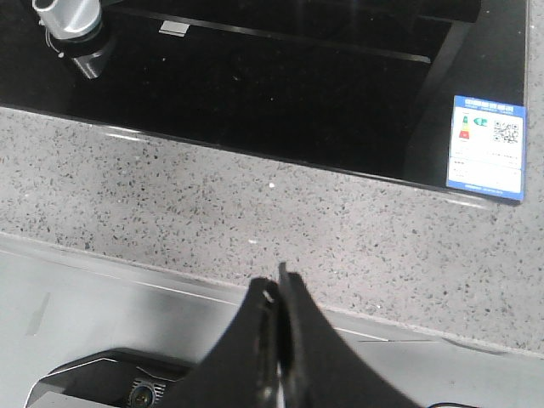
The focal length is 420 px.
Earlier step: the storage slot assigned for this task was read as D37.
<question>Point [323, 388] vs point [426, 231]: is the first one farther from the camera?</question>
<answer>No.</answer>
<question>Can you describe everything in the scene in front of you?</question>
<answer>I'm looking down at a speckled grey countertop with a glossy black panel set into it, which has a blue and white label with a QR code on its right side. A silver and black knob-like object sits at the upper left. My dark gripper reaches in from the bottom, over a smooth grey surface with a black device partly in view at the lower left.</answer>
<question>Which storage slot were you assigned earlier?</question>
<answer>Slot D37.</answer>
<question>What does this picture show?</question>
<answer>It shows a speckled grey countertop with a glossy black panel that has a blue and white label on it, seen from above with a dark gripper at the bottom.</answer>
